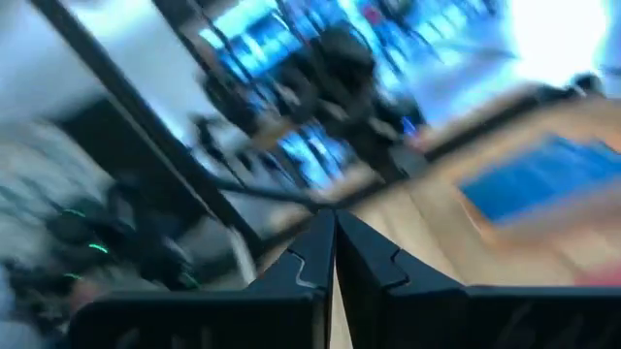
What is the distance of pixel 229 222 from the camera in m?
0.724

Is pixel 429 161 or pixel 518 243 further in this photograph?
pixel 429 161

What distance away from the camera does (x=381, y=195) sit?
0.657 metres

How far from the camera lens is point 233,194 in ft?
2.352

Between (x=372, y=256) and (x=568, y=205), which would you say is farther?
(x=568, y=205)

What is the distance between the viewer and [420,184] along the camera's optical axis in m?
0.615

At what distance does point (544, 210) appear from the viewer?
1.419 feet

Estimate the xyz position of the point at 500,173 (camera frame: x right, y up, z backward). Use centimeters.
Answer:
(29.6, 0.3, -48.5)

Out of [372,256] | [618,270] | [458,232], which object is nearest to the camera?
[372,256]

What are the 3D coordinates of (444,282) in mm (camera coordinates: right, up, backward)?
(26, -20, -59)

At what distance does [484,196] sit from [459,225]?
0.060m

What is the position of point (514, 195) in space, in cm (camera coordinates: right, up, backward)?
(30.5, -3.0, -46.3)

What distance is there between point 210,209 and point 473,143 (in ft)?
1.839

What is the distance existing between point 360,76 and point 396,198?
292 millimetres

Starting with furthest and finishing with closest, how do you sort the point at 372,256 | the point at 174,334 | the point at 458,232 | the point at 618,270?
the point at 458,232 > the point at 618,270 > the point at 372,256 > the point at 174,334

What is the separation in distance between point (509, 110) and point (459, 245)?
0.309 m

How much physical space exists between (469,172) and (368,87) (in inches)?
10.71

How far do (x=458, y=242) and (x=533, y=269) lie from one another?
0.103 m

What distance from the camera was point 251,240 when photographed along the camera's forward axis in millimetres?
750

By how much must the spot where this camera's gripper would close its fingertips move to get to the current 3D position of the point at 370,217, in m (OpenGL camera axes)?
(0.110, -0.065, -0.514)

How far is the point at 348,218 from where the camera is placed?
9.6 centimetres

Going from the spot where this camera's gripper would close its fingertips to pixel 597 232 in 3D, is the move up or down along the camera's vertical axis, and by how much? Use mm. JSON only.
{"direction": "down", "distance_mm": 51}

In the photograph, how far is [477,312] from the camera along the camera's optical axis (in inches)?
1.36

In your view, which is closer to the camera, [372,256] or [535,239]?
[372,256]

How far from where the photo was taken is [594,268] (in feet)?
1.154

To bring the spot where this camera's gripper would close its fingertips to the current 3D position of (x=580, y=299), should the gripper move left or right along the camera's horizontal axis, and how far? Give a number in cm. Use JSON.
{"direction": "right", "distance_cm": 2.0}

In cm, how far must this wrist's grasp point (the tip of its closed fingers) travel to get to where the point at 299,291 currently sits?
5.4
